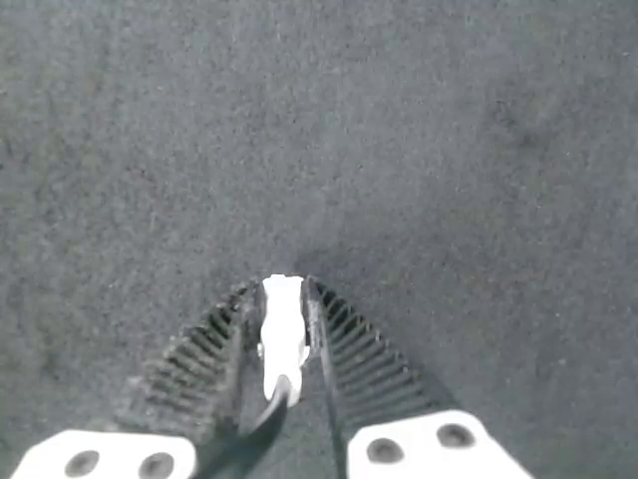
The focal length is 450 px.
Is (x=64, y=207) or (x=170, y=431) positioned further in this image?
(x=64, y=207)

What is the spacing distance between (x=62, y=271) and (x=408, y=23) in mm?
123

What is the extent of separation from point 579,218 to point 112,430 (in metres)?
0.134

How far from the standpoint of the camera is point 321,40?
0.421 ft

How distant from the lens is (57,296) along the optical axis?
0.135 m

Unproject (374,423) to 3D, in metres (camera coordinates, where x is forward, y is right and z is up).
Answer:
(0.081, 0.011, -0.034)

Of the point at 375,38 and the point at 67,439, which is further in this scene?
the point at 375,38

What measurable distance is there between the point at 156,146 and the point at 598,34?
0.131 meters

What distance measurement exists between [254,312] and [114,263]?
0.165 feet

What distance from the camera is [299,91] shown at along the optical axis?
0.130 m

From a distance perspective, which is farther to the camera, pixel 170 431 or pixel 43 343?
pixel 43 343

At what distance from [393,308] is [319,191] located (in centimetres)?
4.3

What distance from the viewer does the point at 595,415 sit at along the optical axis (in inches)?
5.72

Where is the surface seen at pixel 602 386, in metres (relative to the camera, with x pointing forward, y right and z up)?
(0.144, 0.092, -0.049)

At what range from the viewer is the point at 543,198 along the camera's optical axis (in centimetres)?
13.6

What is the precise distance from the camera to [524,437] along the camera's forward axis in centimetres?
14.5

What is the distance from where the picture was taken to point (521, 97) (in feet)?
0.433

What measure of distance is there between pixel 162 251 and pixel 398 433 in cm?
8.7

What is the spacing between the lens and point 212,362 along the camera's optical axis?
93 mm

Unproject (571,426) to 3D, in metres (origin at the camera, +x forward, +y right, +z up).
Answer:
(0.145, 0.083, -0.062)

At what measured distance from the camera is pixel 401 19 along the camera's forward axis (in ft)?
0.421
